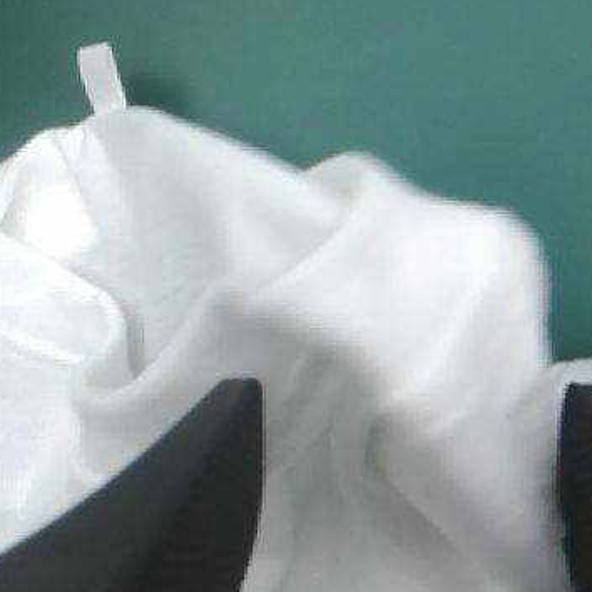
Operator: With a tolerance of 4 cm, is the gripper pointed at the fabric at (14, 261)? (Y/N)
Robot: N
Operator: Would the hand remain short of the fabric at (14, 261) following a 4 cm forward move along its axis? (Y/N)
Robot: Y
